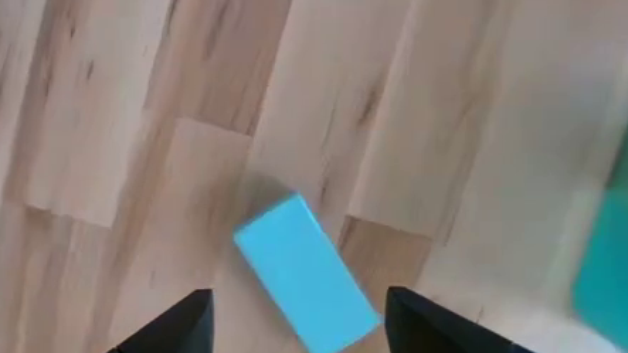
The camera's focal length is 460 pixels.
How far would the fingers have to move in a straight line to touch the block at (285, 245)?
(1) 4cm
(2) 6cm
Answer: (2)
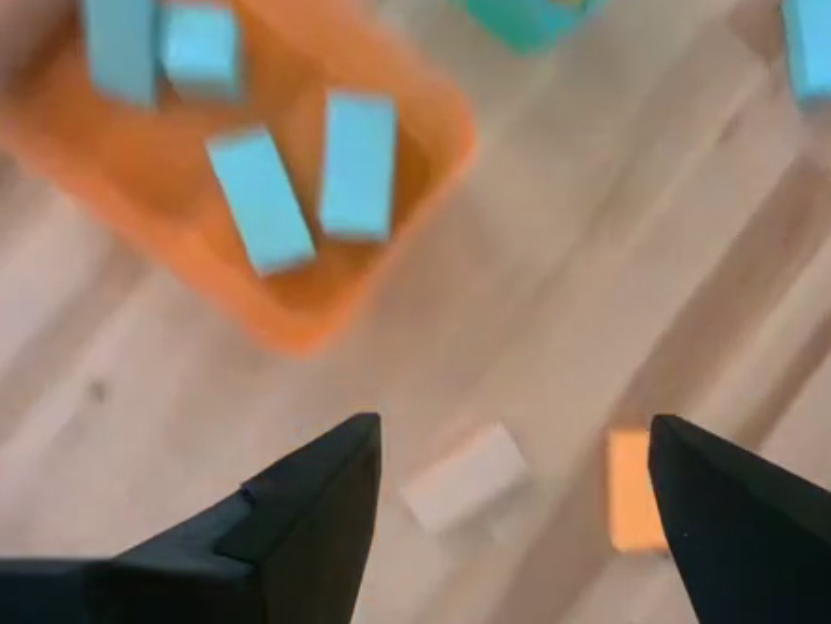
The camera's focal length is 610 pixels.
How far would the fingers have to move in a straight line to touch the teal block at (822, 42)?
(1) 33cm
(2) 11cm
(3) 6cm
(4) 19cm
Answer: (1)
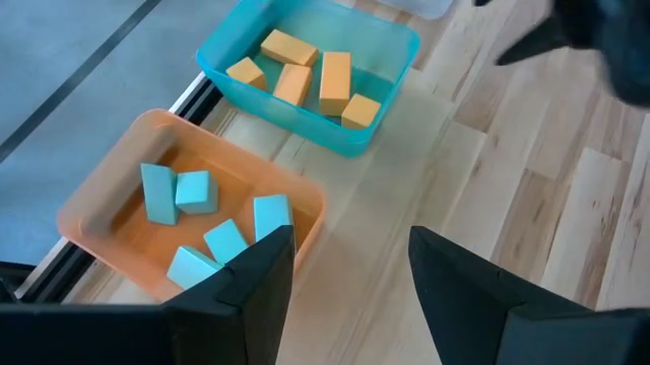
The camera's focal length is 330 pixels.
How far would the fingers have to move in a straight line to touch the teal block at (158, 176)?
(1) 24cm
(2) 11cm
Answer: (1)
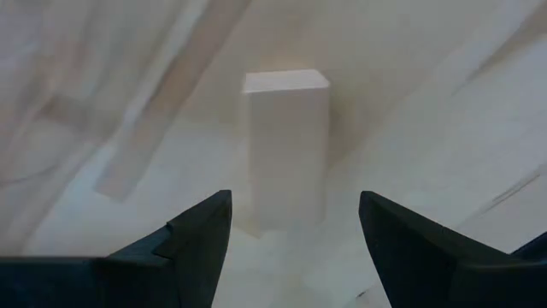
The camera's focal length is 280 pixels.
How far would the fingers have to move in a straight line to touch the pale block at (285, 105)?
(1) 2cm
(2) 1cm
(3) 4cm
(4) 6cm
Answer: (3)
